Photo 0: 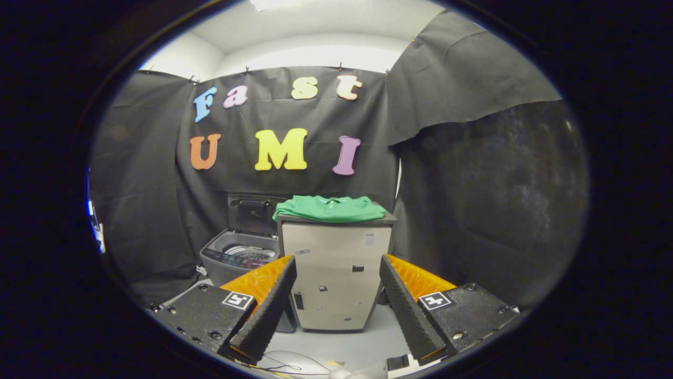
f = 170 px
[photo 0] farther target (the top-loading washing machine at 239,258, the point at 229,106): point at 229,106
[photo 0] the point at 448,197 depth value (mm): 647
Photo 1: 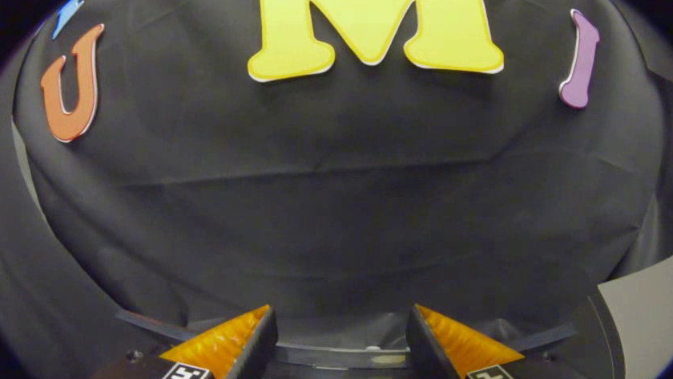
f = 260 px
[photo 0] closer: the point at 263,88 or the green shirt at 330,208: green shirt at 330,208
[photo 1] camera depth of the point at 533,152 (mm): 384
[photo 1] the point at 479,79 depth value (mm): 320
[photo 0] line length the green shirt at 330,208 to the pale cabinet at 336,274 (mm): 281
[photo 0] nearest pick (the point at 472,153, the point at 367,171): point at 472,153
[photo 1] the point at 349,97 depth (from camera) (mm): 348
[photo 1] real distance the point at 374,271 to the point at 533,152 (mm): 456
